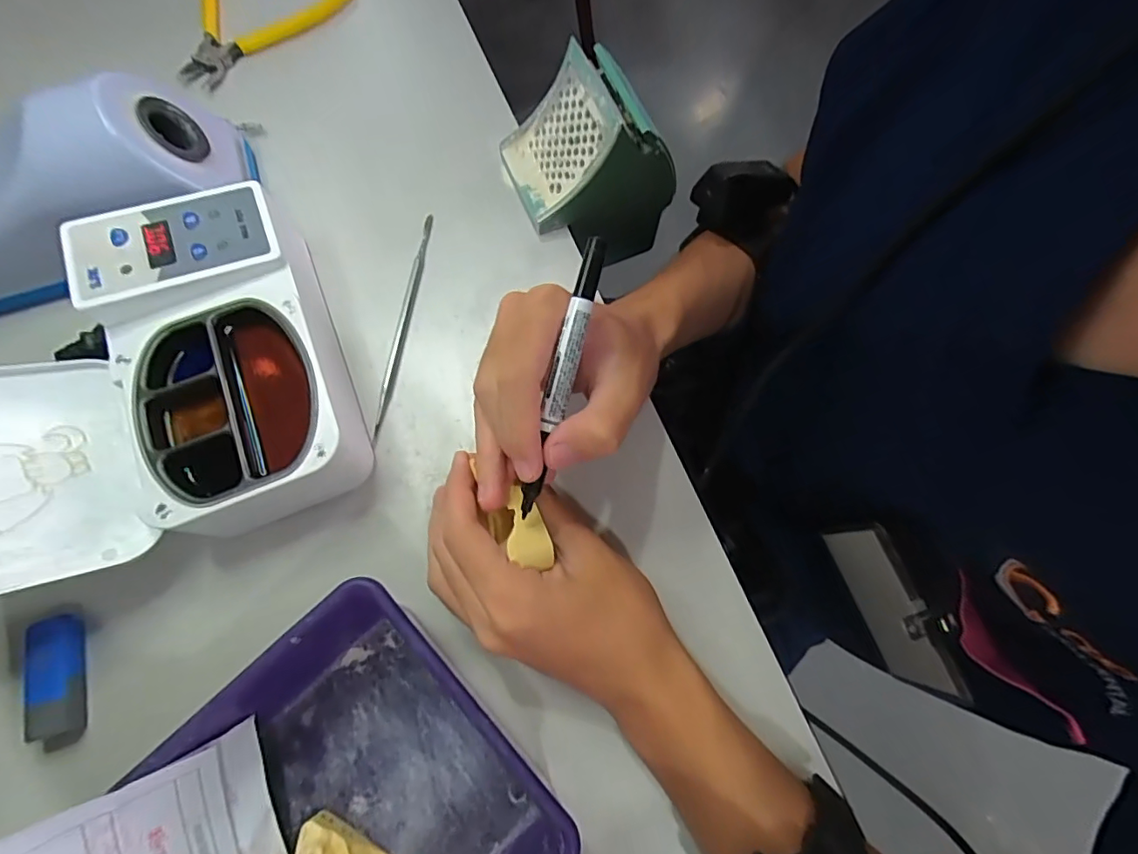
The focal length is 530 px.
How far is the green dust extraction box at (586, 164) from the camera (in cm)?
38.9
